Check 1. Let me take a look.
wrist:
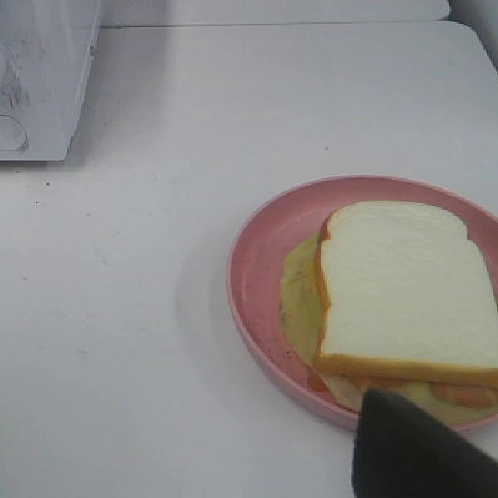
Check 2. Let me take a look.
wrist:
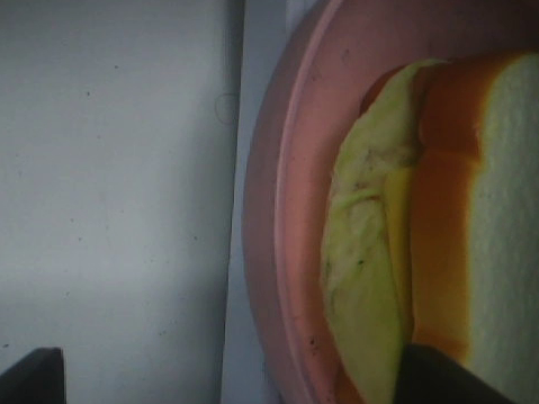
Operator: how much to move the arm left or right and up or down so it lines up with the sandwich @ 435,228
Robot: right 7.4 centimeters; up 0.5 centimeters
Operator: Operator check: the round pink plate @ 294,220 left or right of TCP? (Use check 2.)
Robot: right
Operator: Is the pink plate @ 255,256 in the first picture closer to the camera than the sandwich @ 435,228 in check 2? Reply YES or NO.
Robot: NO
